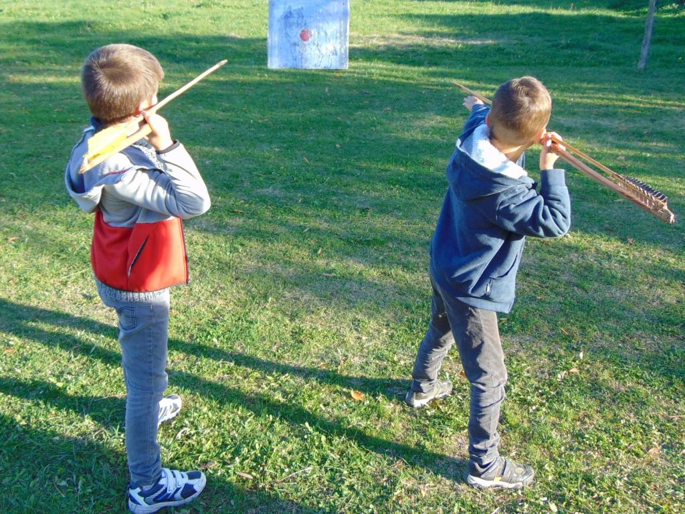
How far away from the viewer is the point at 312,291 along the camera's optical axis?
400 centimetres

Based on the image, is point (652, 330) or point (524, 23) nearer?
point (652, 330)

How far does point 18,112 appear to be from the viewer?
26.2ft

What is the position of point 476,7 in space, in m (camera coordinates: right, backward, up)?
(3.86, -17.00, 7.19)

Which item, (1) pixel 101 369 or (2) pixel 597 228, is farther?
(2) pixel 597 228

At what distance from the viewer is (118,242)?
6.79 feet

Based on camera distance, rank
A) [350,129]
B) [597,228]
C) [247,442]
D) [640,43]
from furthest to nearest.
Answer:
1. [640,43]
2. [350,129]
3. [597,228]
4. [247,442]

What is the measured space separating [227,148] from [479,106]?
4.76m

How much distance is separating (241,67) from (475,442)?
33.0 feet

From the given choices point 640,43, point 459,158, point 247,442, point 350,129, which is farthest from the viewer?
point 640,43

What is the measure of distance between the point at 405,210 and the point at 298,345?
2.23 m

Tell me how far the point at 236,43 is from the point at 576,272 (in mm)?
10459

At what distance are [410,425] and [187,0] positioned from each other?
55.6ft

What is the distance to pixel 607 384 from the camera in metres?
3.18

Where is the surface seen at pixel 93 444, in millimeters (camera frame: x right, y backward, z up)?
(-1118, -2658, -841)

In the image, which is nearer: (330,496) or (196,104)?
(330,496)

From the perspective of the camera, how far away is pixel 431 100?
30.1ft

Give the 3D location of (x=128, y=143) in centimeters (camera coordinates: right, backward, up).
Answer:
(-64, -177, 34)

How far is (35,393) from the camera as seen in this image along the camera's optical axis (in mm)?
2945

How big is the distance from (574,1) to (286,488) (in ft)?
62.7

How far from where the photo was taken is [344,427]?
284 centimetres

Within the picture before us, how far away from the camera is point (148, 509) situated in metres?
2.31

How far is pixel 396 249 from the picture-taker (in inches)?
181
